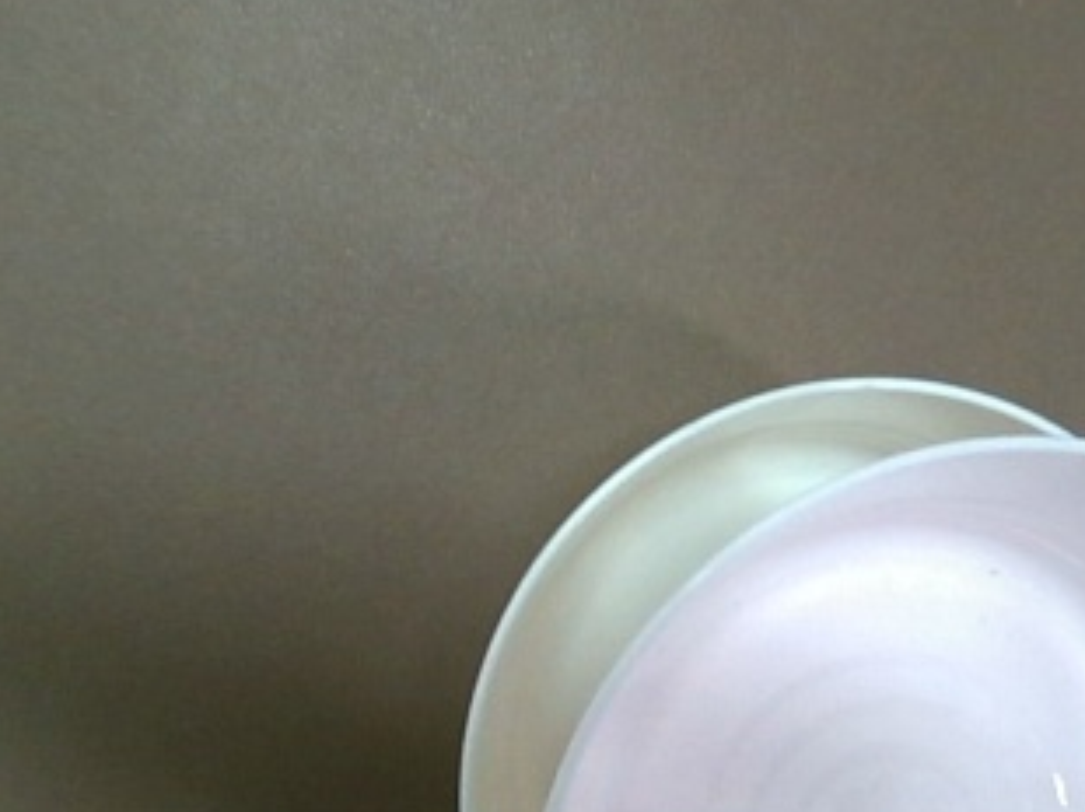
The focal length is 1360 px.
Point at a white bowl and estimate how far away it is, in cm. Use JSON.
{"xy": [747, 460], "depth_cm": 22.5}
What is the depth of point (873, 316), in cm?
23.4
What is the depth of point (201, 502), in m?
0.221
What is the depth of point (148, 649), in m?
0.221
